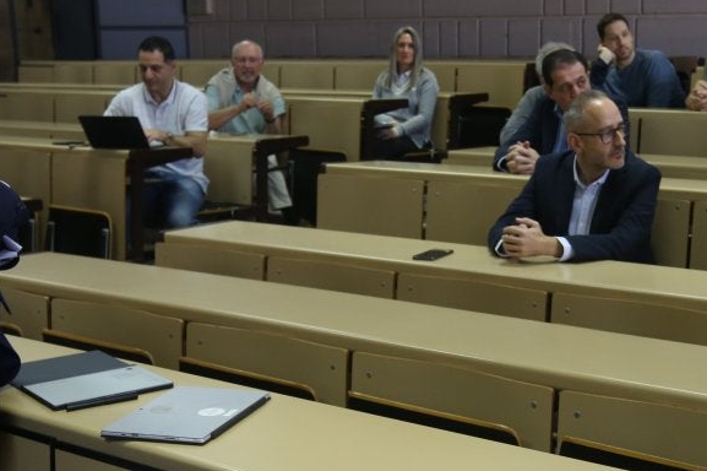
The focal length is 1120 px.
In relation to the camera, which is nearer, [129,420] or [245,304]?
[129,420]

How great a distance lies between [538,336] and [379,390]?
40 centimetres

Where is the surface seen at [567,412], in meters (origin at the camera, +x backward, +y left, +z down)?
(-2.07, -0.41, 0.33)

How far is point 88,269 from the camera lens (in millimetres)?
3436

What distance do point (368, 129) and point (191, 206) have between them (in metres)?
1.44

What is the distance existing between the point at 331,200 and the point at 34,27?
1133 cm

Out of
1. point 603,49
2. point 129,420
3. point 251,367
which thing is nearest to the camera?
point 129,420

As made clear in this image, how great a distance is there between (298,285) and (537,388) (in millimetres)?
1475

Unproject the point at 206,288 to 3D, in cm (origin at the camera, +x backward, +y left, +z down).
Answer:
(-310, 39, 15)

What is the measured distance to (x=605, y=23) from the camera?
5983 mm

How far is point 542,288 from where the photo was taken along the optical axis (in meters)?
3.02

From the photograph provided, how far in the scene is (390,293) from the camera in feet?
10.9

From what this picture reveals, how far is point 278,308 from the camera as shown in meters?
2.80

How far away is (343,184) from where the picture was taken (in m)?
4.70

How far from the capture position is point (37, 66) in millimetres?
11875

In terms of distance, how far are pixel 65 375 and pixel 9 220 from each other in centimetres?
40

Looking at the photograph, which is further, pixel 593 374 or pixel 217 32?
pixel 217 32

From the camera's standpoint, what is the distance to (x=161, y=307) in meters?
2.87

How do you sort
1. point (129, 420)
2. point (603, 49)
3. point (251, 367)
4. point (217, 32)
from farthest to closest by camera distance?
point (217, 32), point (603, 49), point (251, 367), point (129, 420)

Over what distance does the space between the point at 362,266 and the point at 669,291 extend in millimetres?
980

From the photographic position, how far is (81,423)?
1.96 metres

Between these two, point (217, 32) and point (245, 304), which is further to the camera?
point (217, 32)

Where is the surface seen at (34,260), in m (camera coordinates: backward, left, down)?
(-3.67, 0.99, 0.09)
